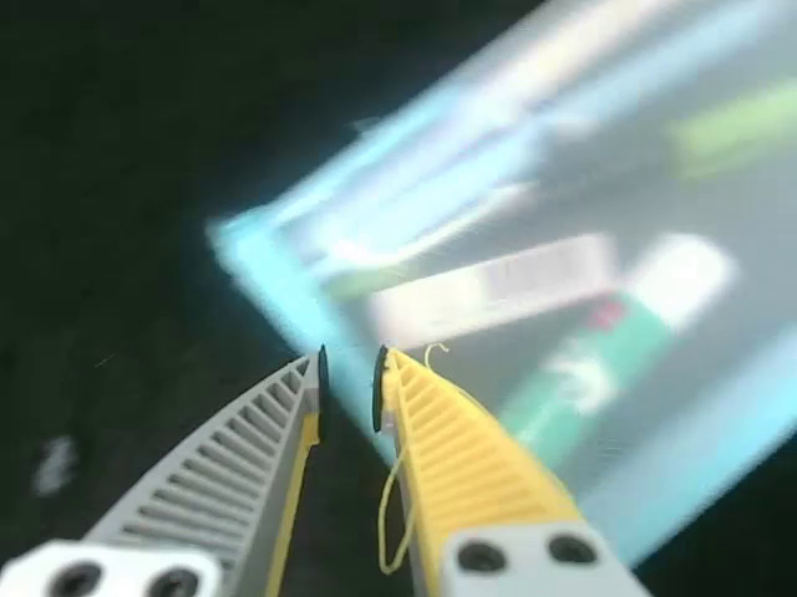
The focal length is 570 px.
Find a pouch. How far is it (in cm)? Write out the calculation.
Location: (562, 224)
Opposite edges: (463, 63), (745, 473)
Size in the image = sqrt((745 - 463)^2 + (473 - 63)^2) = 498 px
Actual size: about 13.9 cm
Depth = focal length * actual size / size in the image = 570 * 13.9 / 498 = 15.9 cm
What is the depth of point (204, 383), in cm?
15.3
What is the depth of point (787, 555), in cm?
16.2
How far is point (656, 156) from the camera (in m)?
0.158
